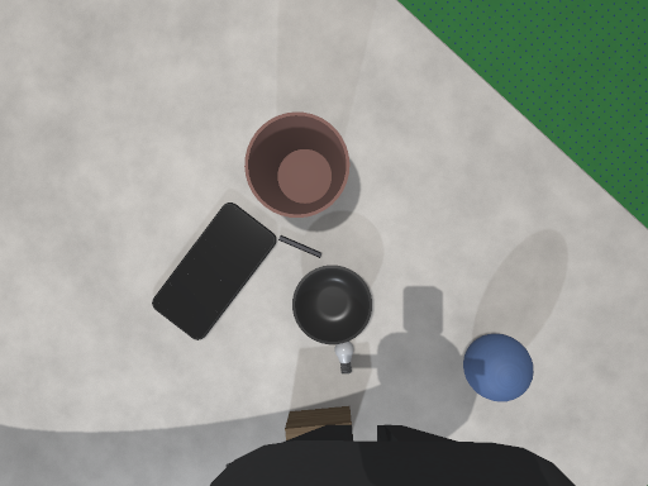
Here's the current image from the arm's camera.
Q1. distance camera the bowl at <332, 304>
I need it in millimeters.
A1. 507

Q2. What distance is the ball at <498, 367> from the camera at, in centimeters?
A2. 44.5

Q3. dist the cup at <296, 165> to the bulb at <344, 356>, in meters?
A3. 0.208

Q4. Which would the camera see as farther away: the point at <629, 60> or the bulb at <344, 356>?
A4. point at <629, 60>

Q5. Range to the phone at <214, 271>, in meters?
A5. 0.505

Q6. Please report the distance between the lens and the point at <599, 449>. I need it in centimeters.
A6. 50.9

